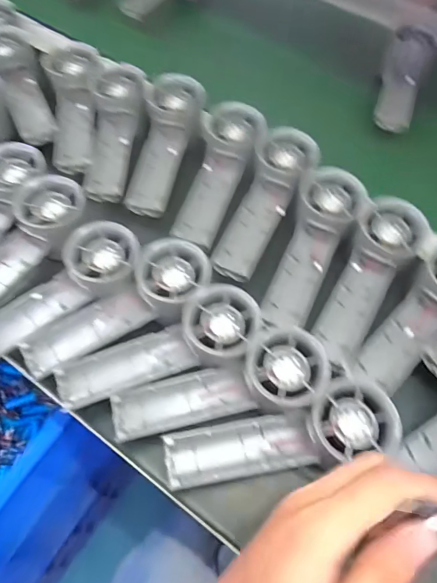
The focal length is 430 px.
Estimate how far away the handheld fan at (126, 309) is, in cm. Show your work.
Edge pixels: (38, 379), (201, 249)
Real span ≈ 16.8 cm
Span in pixels = √((201 - 38)² + (379 - 249)²) = 208 px
Depth = focal length · real span / span in pixels = 430 · 16.8 / 208 = 34.7 cm
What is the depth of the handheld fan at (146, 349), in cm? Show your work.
Edge pixels: (61, 400), (253, 299)
Real span ≈ 17.0 cm
Span in pixels = √((253 - 61)² + (400 - 299)²) = 217 px
Depth = focal length · real span / span in pixels = 430 · 17.0 / 217 = 33.7 cm
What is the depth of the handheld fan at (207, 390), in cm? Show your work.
Edge pixels: (111, 402), (328, 361)
Real span ≈ 16.5 cm
Span in pixels = √((328 - 111)² + (402 - 361)²) = 221 px
Depth = focal length · real span / span in pixels = 430 · 16.5 / 221 = 32.1 cm
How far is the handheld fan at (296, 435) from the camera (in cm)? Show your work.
Edge pixels: (164, 464), (394, 405)
Real span ≈ 16.9 cm
Span in pixels = √((394 - 164)² + (464 - 405)²) = 237 px
Depth = focal length · real span / span in pixels = 430 · 16.9 / 237 = 30.7 cm
